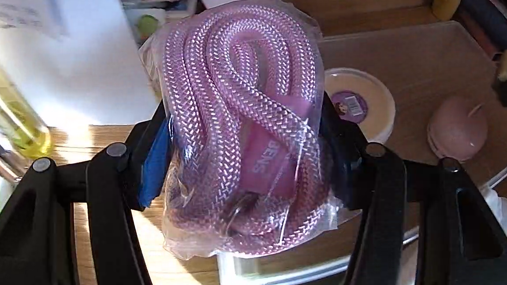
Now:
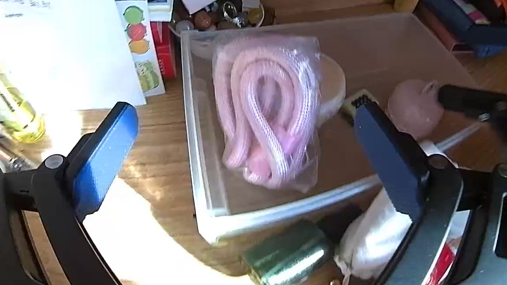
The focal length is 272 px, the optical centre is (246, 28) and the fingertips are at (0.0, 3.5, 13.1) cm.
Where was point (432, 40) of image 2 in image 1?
[476, 49]
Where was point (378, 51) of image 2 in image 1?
[421, 63]
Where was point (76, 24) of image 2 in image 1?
[80, 36]
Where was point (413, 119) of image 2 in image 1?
[456, 143]
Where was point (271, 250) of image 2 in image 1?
out of view
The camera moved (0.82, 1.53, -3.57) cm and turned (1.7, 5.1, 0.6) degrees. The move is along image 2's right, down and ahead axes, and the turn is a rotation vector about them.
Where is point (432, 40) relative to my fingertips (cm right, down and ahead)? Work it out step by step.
In image 1: (476, 49)
Lens distortion: too large to triangulate
Estimated depth ≈ 24.3 cm
Right of the camera ≈ 20.0 cm
Down from the camera ≈ 1.2 cm
From the fingertips = (right, down, depth) - fingertips = (20.0, 1.2, 24.3) - (0.0, 3.5, 13.1) = (20.0, -2.3, 11.2) cm
Is that point where the fingertips would close? no
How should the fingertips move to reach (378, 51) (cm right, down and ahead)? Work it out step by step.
In image 1: (421, 63)
Lens distortion: too large to triangulate
Estimated depth ≈ 29.7 cm
Right of the camera ≈ 15.8 cm
Down from the camera ≈ 2.7 cm
From the fingertips = (right, down, depth) - fingertips = (15.8, 2.7, 29.7) - (0.0, 3.5, 13.1) = (15.8, -0.8, 16.6) cm
Is that point where the fingertips would close? no
